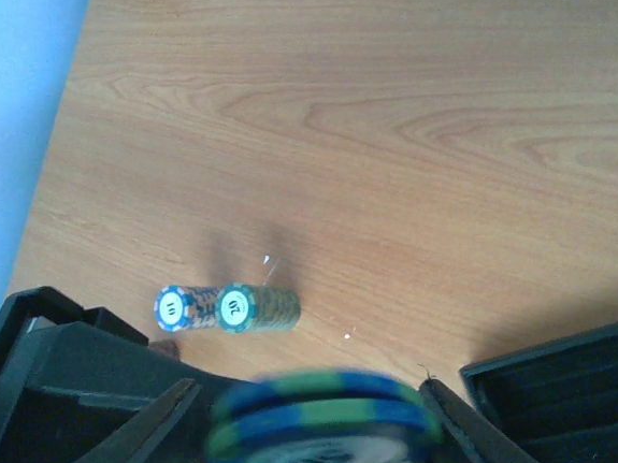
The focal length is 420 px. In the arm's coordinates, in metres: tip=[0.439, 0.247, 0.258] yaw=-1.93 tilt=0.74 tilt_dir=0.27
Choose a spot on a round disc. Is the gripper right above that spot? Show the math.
Round disc: at (319, 442)
Where the gripper would land: (309, 399)
Offset right in the image ≈ 0.012 m
Offset up in the image ≈ -0.002 m
Image right, in the arm's axes = (cos(yaw), sin(yaw)) = (cos(-1.93), sin(-1.93)) = (-0.352, -0.936)
Image up, in the arm's axes = (-sin(yaw), cos(yaw)) = (0.936, -0.352)
Move = offset right × image right + offset up × image up = 0.012 × (-0.352, -0.936) + (-0.002) × (0.936, -0.352) = (-0.006, -0.011) m
Target = tip + move = (0.439, 0.247) + (-0.006, -0.011) = (0.433, 0.236) m
Length of the move = √((-0.006)² + (-0.011)²) = 0.013 m
Lined up (within 0.02 m)? 0.013 < 0.02, so yes
